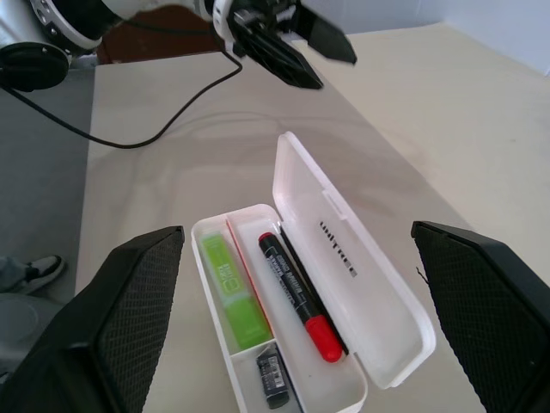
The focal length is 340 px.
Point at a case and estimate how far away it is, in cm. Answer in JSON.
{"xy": [348, 275], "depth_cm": 25.0}
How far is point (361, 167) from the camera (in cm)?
42.1
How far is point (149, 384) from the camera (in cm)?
7.3
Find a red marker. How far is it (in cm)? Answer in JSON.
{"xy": [325, 340], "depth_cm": 26.1}
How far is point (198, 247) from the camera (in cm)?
33.4
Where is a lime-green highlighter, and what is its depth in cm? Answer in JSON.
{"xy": [243, 311], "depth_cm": 28.5}
